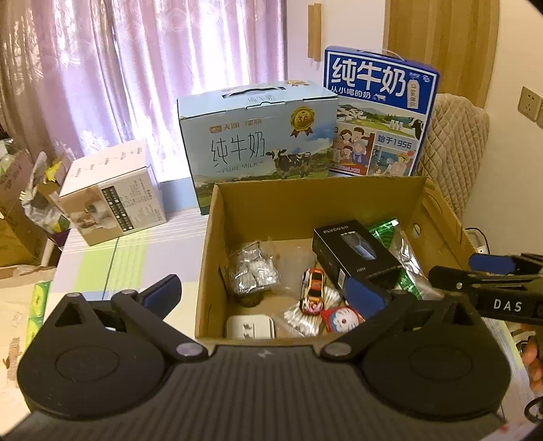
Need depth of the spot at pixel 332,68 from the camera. 41.0 centimeters.
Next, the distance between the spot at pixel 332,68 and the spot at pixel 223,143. 25.4 centimeters.
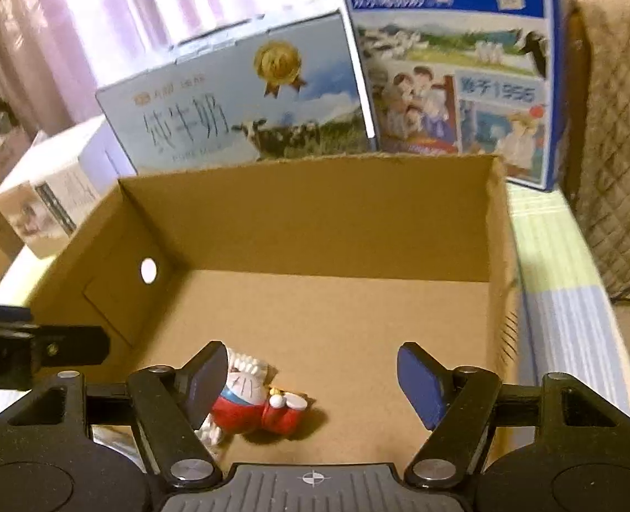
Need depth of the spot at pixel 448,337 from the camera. 30.6 centimeters.
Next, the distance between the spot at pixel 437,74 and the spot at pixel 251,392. 34.0 centimeters.
